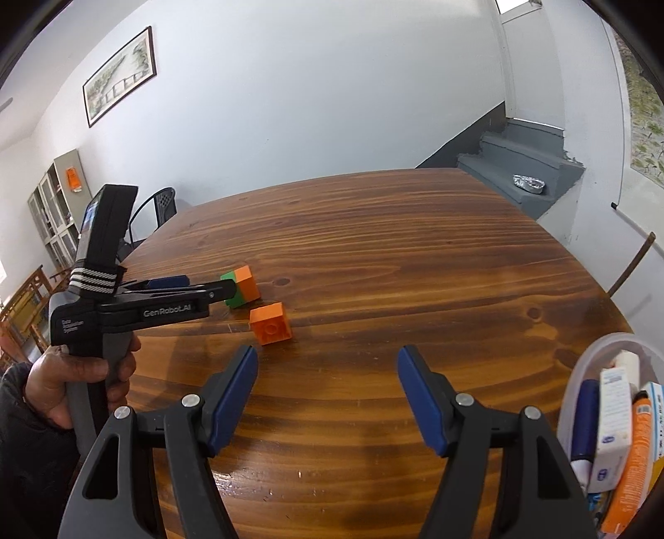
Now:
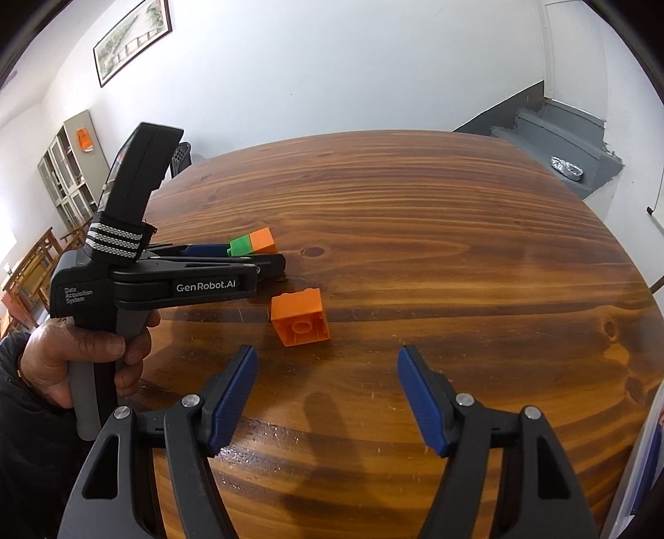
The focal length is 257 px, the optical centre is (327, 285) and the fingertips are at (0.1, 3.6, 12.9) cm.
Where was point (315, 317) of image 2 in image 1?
[279, 321]
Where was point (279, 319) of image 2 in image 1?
[254, 322]
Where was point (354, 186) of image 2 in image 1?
[316, 229]
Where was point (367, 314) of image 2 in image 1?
[318, 320]
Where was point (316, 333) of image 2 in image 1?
[281, 334]
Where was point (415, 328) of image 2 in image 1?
[352, 326]
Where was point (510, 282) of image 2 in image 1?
[434, 288]
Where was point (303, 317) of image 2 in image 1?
[270, 321]
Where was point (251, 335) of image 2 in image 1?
[239, 342]
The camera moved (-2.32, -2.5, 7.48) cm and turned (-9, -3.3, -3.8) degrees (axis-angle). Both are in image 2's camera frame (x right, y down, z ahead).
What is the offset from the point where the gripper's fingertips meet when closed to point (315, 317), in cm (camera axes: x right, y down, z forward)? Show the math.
Match in image 1: (279, 321)
Lens distortion: small
Corrected for the turn = (279, 321) rotated by (9, 3.3, 3.8) degrees = (294, 278)
Disparity in y = 278 − 317 = -39 px
Pixels from centre = 278 − 285 = -7 px
Depth = (focal length × move down − pixels from centre × move ahead) ÷ disparity = (257 × (-2.5) − (-7) × 7.48) ÷ (-39) = (-642.5 − (-52.36)) ÷ (-39) = -590.14 ÷ (-39) = 15.1 cm
Right of the camera = (x − centre x) × depth ÷ focal length = (315 − 327) × 15.1 ÷ 257 = -0.7 cm
Down from the camera = (y − centre y) × depth ÷ focal length = (317 − 285) × 15.1 ÷ 257 = 1.9 cm
Offset = (right, down, depth) − fingertips = (-0.7, 1.9, 15.1) − (0.1, 3.6, 12.9) = (-0.8, -1.7, 2.2) cm
Between the fingers? no
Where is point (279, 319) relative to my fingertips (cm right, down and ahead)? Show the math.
Match in image 1: (254, 322)
Lens distortion: small
Corrected for the turn = (254, 322) rotated by (9, 3.3, 3.8) degrees = (269, 277)
Disparity in y = 277 − 319 = -42 px
Pixels from centre = 277 − 285 = -8 px
Depth = (focal length × move down − pixels from centre × move ahead) ÷ disparity = (257 × (-2.5) − (-8) × 7.48) ÷ (-42) = (-642.5 − (-59.84)) ÷ (-42) = -582.66 ÷ (-42) = 13.9 cm
Right of the camera = (x − centre x) × depth ÷ focal length = (279 − 327) × 13.9 ÷ 257 = -2.6 cm
Down from the camera = (y − centre y) × depth ÷ focal length = (319 − 285) × 13.9 ÷ 257 = 1.8 cm
Offset = (right, down, depth) − fingertips = (-2.6, 1.8, 13.9) − (0.1, 3.6, 12.9) = (-2.7, -1.8, 1.0) cm
Between the fingers? maybe
